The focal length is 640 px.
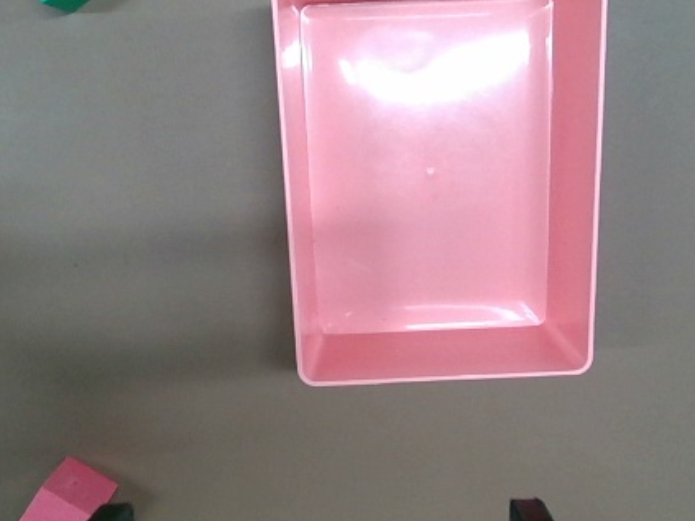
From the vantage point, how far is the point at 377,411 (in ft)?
2.071

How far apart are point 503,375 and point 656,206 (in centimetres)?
22.3

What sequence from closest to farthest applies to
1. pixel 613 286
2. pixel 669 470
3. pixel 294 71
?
pixel 294 71 < pixel 613 286 < pixel 669 470

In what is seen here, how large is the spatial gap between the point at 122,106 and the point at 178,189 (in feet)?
0.285

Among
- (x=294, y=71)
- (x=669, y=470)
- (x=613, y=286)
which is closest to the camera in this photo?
(x=294, y=71)

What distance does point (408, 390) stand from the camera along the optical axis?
2.052 ft

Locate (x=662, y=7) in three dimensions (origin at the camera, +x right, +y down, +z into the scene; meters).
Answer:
(0.270, -0.217, 0.539)

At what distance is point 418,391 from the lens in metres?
0.626

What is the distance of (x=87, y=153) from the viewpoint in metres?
0.583

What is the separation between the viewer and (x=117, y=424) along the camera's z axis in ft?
2.107

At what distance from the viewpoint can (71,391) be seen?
636 millimetres

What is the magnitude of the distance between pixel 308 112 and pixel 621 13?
283 millimetres

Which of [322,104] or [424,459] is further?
[424,459]

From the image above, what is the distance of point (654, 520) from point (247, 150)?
0.562 metres

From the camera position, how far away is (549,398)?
62.3cm

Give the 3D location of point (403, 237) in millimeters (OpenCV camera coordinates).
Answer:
(52, -21, 592)

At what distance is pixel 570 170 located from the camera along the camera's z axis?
1.728 feet

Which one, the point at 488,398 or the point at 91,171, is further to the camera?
the point at 488,398

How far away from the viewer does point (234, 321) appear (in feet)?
2.017

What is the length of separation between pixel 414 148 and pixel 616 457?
376mm

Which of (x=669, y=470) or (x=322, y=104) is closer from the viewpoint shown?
(x=322, y=104)

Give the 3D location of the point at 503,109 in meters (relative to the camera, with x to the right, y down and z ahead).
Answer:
(0.138, -0.134, 0.562)

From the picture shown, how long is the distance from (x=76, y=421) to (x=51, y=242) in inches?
7.26
